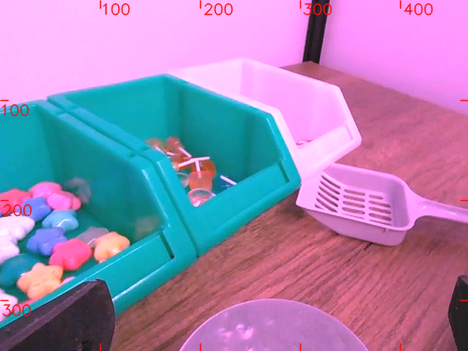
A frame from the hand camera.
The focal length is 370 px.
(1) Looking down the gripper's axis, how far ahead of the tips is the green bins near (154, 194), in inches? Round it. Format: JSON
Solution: {"estimate_in": 5}
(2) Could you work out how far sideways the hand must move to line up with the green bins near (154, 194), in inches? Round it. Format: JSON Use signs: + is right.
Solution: {"right_in": -3}
